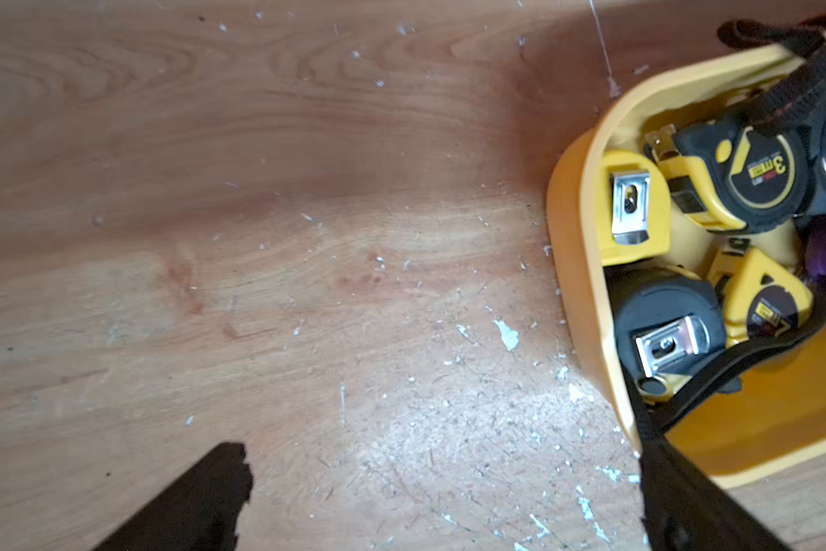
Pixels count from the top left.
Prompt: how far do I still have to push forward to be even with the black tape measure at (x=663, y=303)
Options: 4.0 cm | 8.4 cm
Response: 8.4 cm

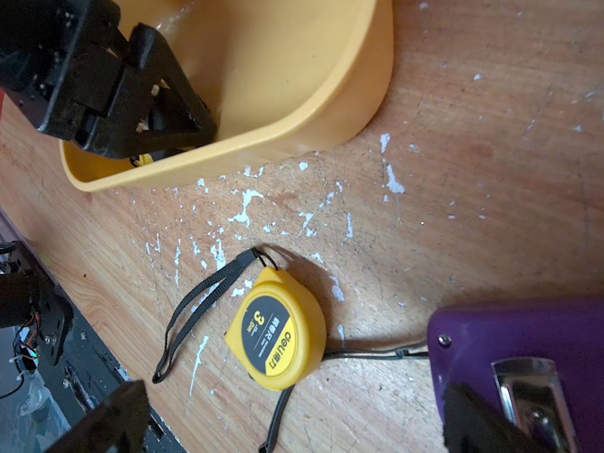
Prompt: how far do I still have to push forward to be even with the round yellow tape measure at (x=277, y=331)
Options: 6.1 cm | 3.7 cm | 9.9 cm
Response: 6.1 cm

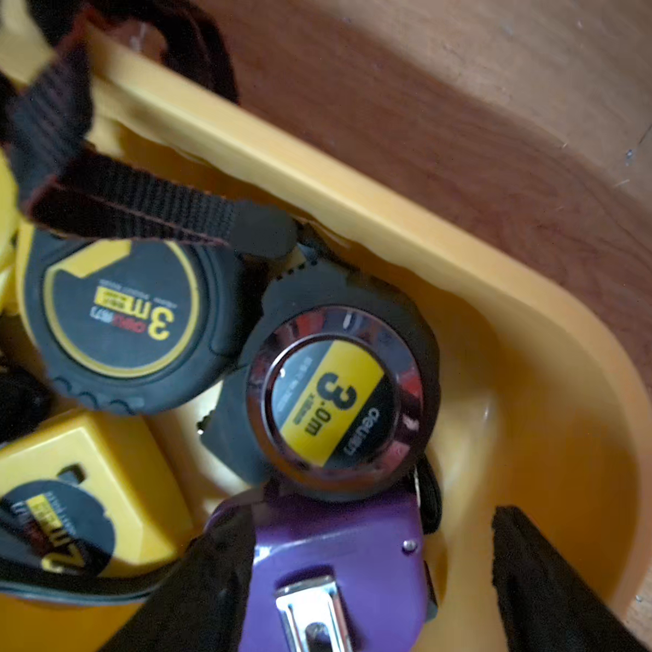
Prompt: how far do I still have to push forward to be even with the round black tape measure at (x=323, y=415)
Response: 1.5 cm

